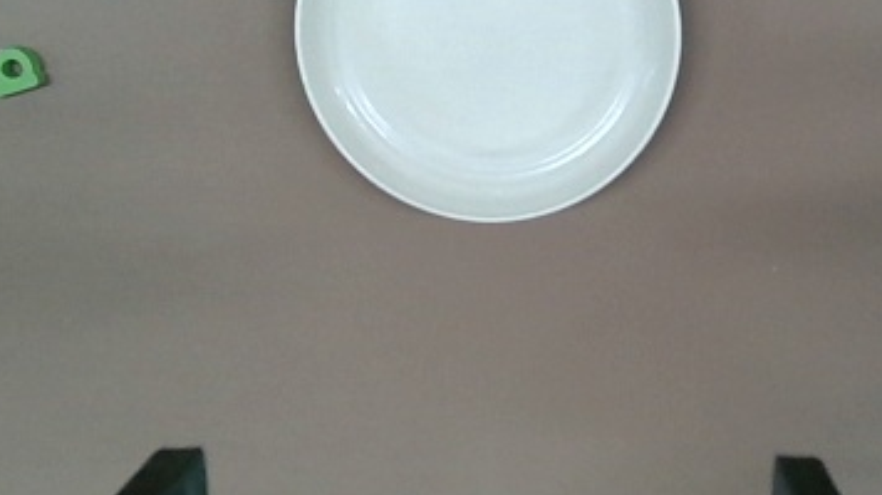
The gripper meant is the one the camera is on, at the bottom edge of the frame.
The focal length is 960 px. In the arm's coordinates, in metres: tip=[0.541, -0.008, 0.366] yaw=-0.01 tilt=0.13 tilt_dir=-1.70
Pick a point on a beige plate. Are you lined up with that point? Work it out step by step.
Beige plate: pixel (486, 28)
Where the gripper would land: (544, 73)
Offset right in the image ≈ -0.030 m
Offset up in the image ≈ 0.025 m
Image right, in the arm's axes = (cos(yaw), sin(yaw)) = (cos(-0.01), sin(-0.01)) = (1.000, -0.010)
Image up, in the arm's axes = (-sin(yaw), cos(yaw)) = (0.010, 1.000)
Move = offset right × image right + offset up × image up = -0.030 × (1.000, -0.010) + 0.025 × (0.010, 1.000) = (-0.030, 0.025) m
New position = tip + move = (0.541, -0.008) + (-0.030, 0.025) = (0.511, 0.017) m
Distance to move = √((-0.030)² + 0.025²) = 0.039 m
Lined up (within 0.02 m)? 0.039 ≥ 0.02, so no
